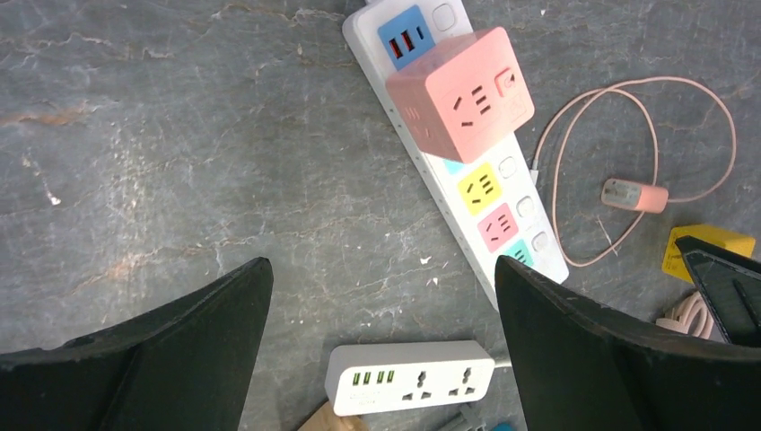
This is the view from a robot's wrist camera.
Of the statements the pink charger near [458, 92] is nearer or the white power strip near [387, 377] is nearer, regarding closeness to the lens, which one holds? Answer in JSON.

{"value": "the pink charger is nearer"}

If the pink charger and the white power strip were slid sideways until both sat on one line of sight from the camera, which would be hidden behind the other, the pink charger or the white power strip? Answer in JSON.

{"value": "the white power strip"}

